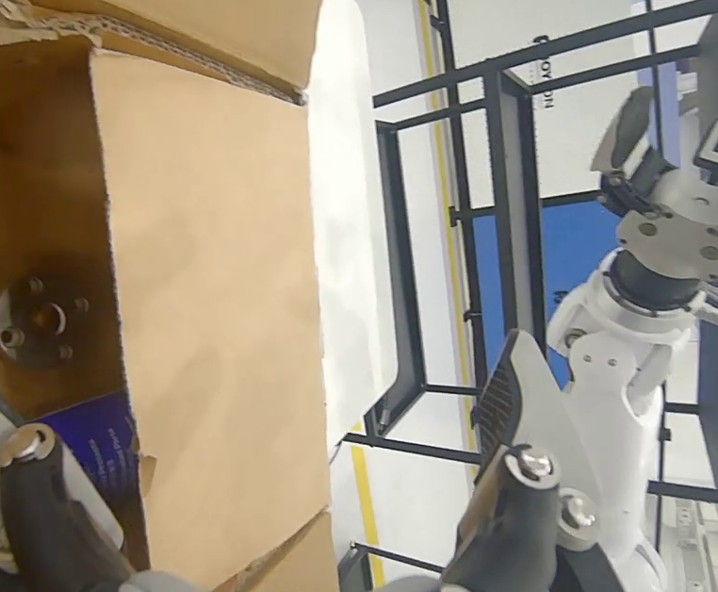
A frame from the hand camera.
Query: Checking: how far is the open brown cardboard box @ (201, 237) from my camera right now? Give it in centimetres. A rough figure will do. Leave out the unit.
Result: 18
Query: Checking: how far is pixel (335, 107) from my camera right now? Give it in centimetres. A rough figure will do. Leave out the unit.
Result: 61
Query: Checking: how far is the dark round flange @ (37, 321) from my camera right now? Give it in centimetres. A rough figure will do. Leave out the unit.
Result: 23
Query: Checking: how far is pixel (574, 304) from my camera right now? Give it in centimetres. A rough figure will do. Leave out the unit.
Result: 45
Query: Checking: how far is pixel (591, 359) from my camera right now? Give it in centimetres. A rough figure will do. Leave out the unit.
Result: 43
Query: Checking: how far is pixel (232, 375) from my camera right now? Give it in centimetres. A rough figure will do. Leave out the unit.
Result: 20
